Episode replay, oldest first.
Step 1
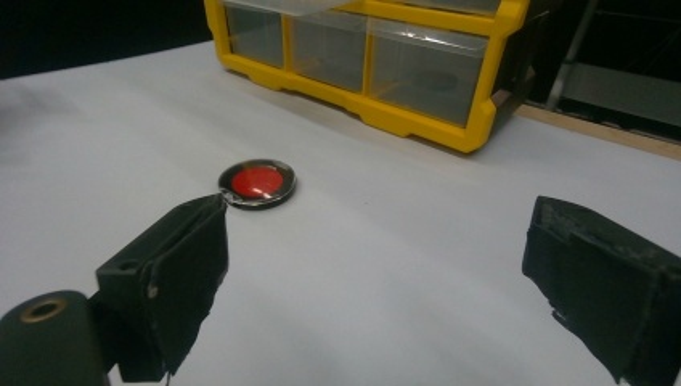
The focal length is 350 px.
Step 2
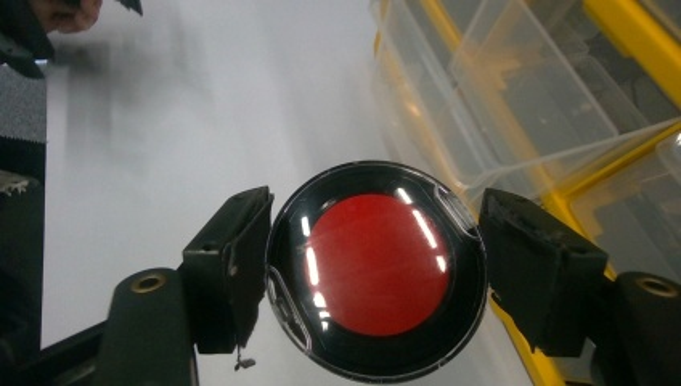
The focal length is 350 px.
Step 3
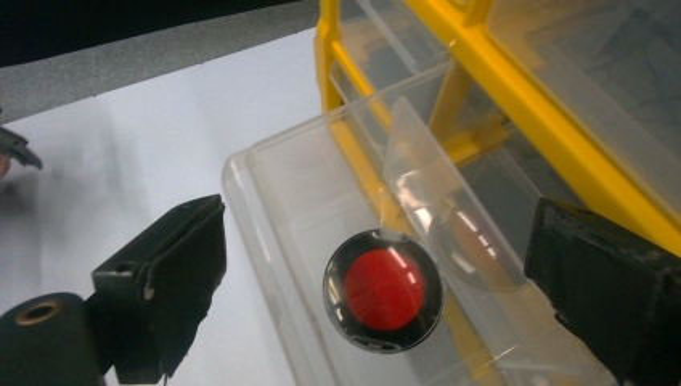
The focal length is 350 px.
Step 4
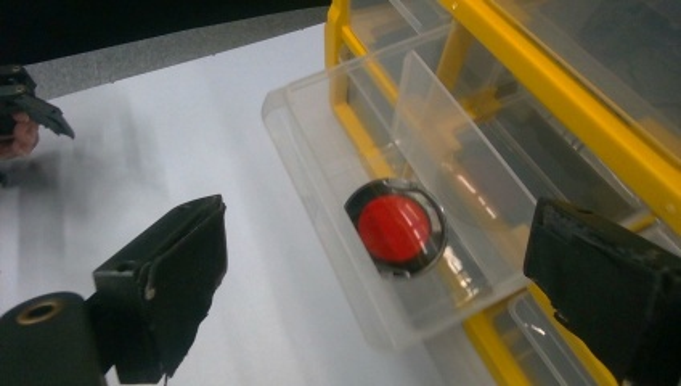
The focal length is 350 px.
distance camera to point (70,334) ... 0.052 m
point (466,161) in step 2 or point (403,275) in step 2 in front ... point (403,275) in step 2
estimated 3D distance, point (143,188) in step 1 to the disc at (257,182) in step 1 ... 0.092 m
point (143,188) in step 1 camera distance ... 0.280 m
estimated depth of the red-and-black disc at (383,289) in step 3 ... 0.170 m
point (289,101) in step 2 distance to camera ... 0.382 m
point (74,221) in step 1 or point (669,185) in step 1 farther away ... point (669,185) in step 1
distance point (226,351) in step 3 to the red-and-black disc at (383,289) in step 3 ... 0.175 m
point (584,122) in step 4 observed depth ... 0.129 m
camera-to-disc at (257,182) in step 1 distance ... 0.280 m
